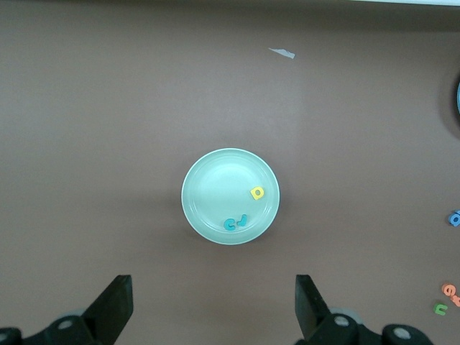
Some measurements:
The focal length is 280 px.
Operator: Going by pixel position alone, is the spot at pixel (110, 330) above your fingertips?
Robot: No.
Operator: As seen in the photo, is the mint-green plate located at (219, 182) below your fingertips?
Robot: No.
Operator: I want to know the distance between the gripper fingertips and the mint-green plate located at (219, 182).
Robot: The distance from the fingertips to the mint-green plate located at (219, 182) is 0.420m.
